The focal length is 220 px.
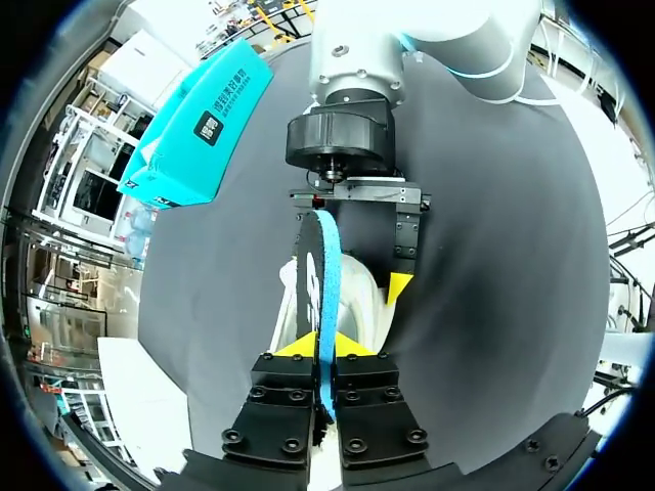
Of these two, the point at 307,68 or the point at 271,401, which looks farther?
the point at 307,68

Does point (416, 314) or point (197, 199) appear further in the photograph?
point (197, 199)

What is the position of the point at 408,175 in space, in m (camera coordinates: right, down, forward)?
(0.100, -0.090, 0.235)

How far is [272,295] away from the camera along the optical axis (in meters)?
0.269

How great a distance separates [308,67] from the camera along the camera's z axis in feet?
1.252

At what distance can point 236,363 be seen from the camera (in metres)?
0.267

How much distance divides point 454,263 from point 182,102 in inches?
18.49

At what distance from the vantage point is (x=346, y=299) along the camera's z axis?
0.141 metres

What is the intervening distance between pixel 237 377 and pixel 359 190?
11.78 inches

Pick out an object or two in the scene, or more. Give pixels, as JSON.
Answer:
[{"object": "insole", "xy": [319, 270]}]

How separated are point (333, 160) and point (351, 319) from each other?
107 millimetres

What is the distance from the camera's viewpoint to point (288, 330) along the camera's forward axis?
16.4 centimetres

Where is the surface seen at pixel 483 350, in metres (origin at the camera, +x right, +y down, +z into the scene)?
(0.163, 0.103, 0.162)

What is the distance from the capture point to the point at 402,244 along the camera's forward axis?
6.89 inches

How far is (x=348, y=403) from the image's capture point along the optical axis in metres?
0.063

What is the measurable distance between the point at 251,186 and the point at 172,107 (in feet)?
1.552

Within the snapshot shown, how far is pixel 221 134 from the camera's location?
1.129 feet

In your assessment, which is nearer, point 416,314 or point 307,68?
point 416,314
